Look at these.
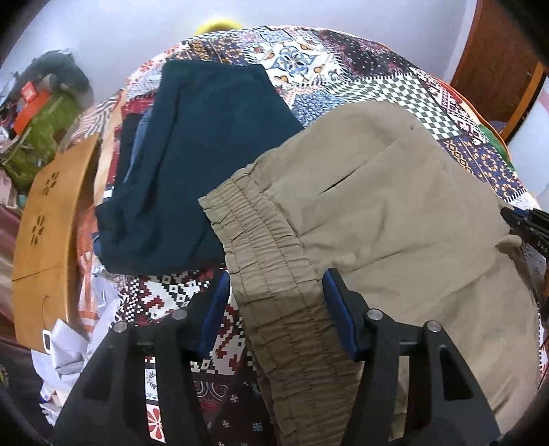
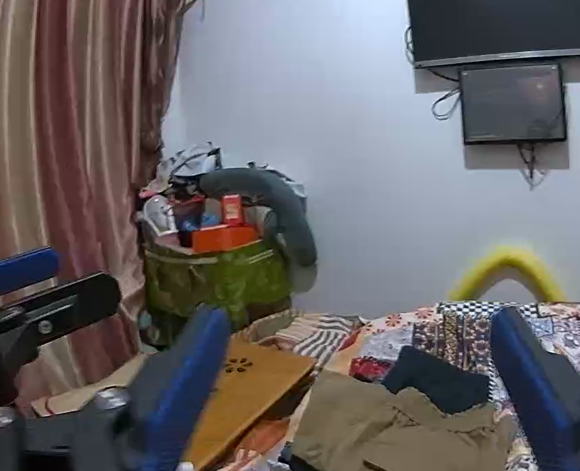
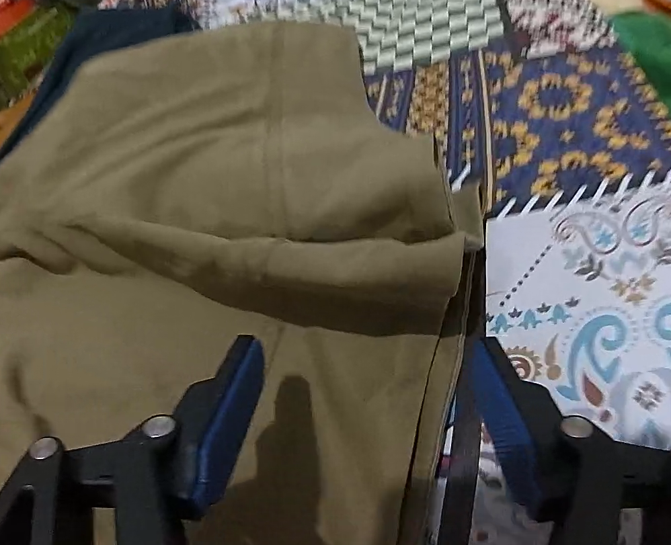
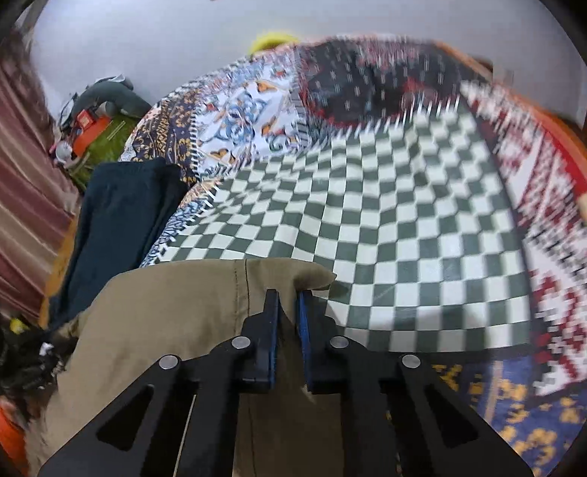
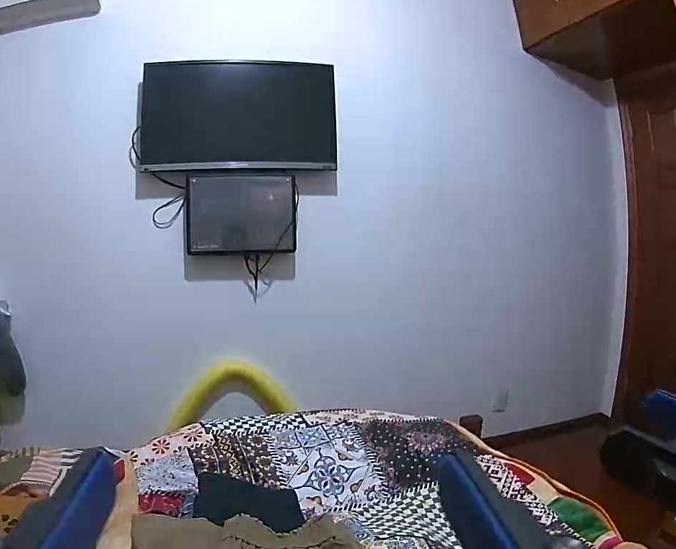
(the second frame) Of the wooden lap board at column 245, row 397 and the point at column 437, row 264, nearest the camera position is the wooden lap board at column 245, row 397.
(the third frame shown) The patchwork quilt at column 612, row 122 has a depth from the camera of 160 millimeters.
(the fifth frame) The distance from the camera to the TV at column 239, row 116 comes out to 1530 millimeters.
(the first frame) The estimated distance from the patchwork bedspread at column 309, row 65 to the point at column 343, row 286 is 459 millimeters.
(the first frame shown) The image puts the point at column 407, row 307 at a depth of 92 millimeters.
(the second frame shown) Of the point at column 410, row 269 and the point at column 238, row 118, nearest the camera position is the point at column 410, row 269.
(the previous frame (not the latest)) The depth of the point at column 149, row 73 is 943 millimeters.
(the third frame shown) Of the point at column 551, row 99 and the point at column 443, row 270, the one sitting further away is the point at column 551, row 99.
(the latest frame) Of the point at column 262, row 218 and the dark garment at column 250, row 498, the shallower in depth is the dark garment at column 250, row 498.
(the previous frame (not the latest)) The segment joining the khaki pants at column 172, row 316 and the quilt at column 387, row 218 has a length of 173 millimeters.
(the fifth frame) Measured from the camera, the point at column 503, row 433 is 2076 millimeters away.
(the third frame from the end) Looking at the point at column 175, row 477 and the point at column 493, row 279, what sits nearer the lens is the point at column 175, row 477.
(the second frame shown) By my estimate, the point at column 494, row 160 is 1458 millimeters from the camera.
